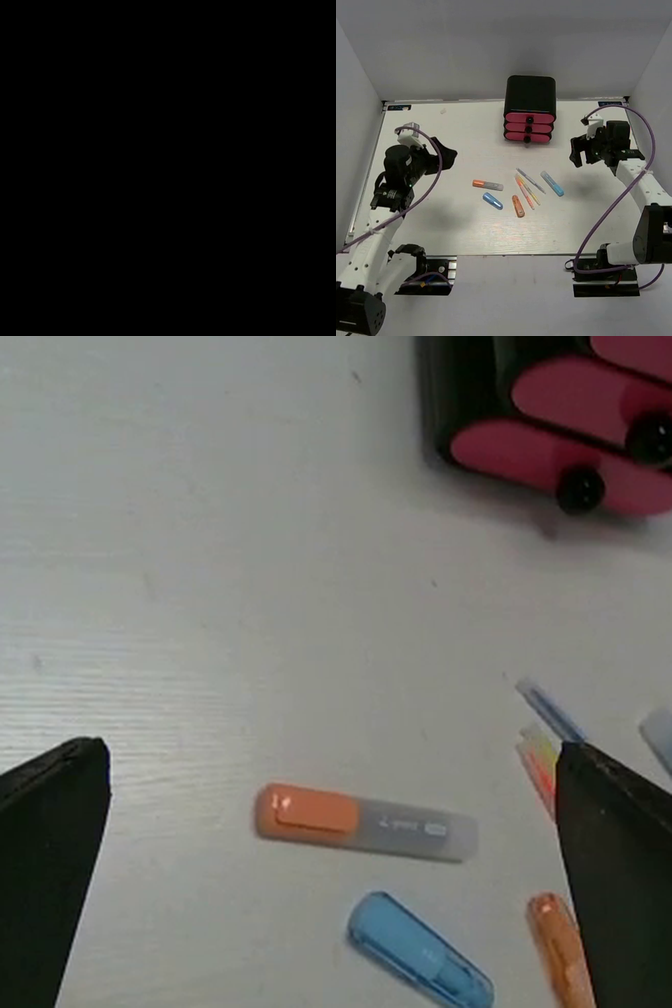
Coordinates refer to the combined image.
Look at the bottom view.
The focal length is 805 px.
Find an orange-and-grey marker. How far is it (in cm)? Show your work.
Location: (366, 820)
Endpoints: (362, 851), (369, 800)
Apparent span = sqrt((369 - 362)^2 + (851 - 800)^2) = 51 px
True span ≈ 2.5 cm
Distance = focal length * true span / apparent span = 805 * 2.5 / 51 = 39.5 cm
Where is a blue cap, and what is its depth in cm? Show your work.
Location: (417, 955)
Endpoints: (405, 981), (440, 936)
Apparent span = sqrt((440 - 405)^2 + (981 - 936)^2) = 57 px
True span ≈ 2.7 cm
Distance = focal length * true span / apparent span = 805 * 2.7 / 57 = 38.1 cm
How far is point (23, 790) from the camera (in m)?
0.11
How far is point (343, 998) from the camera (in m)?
0.37
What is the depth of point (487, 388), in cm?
44.8
